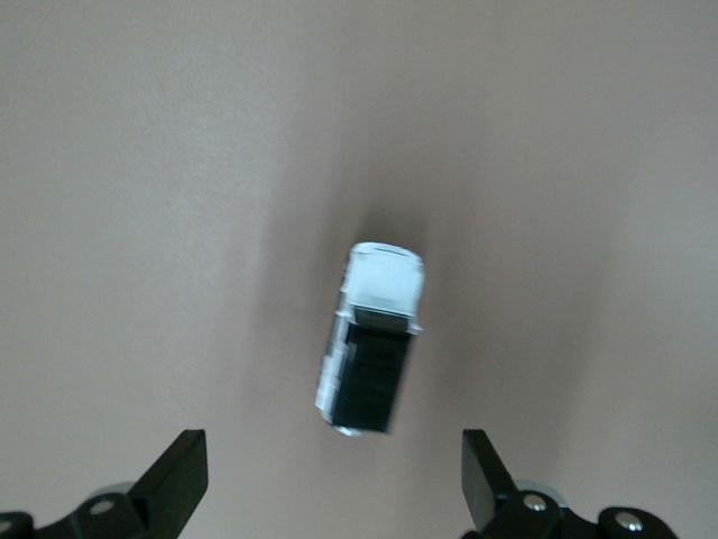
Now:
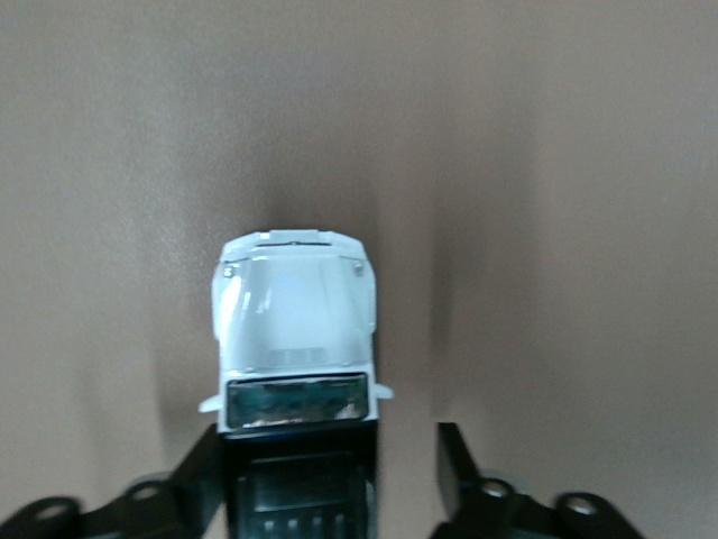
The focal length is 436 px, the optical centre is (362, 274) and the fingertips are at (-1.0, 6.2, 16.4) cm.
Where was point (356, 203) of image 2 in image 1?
[416, 236]
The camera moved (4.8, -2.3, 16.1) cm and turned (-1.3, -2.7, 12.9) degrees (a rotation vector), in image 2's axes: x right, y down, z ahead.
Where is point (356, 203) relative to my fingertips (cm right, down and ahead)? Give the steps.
Same point in image 1: (416, 236)
Lens distortion: small
With the camera's turn undone = (416, 236) rotated by (1.3, 2.7, -12.9) degrees = (426, 212)
Shift in x = 426 − 356 = 70 px
Pixels from centre = 426 − 362 = 64 px
Depth = (focal length × move right − pixels from centre × move ahead) / shift = (436 × 4.8 − 64 × 16.1) / 70 = (2092.8 − 1030.4) / 70 = 1062.4 / 70 = 15.2 cm
Right of the camera = (x − centre x) × depth / focal length = (356 − 362) × 15.2 / 436 = -0.2 cm
Down from the camera = (y − centre y) × depth / focal length = (203 − 274) × 15.2 / 436 = -2.5 cm
Offset = (right, down, depth) − fingertips = (-0.2, -2.5, 15.2) − (-1.0, 6.2, 16.4) = (0.8, -8.7, -1.2) cm
Is that point where the fingertips would close? no
